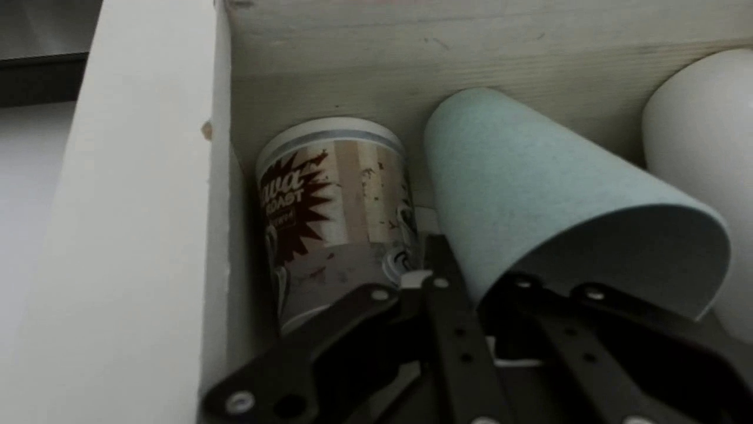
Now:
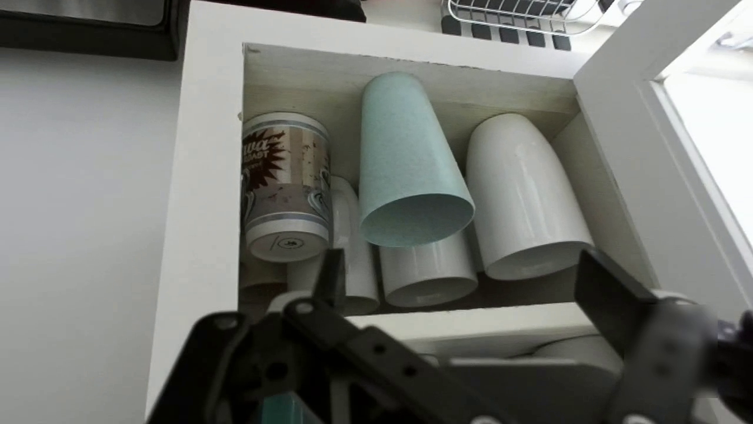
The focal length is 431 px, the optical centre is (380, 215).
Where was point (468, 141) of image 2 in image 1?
[641, 116]
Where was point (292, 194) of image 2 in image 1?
[352, 264]
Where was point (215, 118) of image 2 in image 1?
[151, 144]
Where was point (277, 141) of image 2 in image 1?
[317, 170]
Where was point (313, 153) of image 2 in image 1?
[381, 181]
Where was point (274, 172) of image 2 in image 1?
[316, 226]
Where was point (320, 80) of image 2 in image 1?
[376, 46]
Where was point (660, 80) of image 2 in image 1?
out of view
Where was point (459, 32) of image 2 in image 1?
out of view
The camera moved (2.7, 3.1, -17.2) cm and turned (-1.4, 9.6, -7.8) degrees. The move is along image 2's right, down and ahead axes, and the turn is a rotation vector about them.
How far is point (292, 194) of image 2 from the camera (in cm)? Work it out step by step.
In image 1: (352, 264)
Lens distortion: small
Without the rotation = (352, 264) rotated by (1.4, -9.6, 7.8) degrees = (272, 245)
Parallax in y = 245 - 194 = 51 px
Pixels from centre = 245 - 215 = 30 px
Depth = (focal length · move down - pixels from centre · move ahead) / parallax = (431 · 3.1 - 30 · (-17.2)) / 51 = (1336.1 - (-516)) / 51 = 1852.1 / 51 = 36.3 cm
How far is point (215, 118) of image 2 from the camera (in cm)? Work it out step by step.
In image 1: (151, 144)
Lens distortion: small
Without the rotation = (151, 144) rotated by (1.4, -9.6, 7.8) degrees = (61, 85)
Parallax in x = 61 - 215 = -154 px
Pixels from centre = 61 - 380 = -319 px
Depth = (focal length · move right - pixels from centre · move ahead) / parallax = (431 · 2.7 - (-319) · (-17.2)) / (-154) = (1163.7 - 5486.8) / (-154) = -4323.1 / (-154) = 28.1 cm
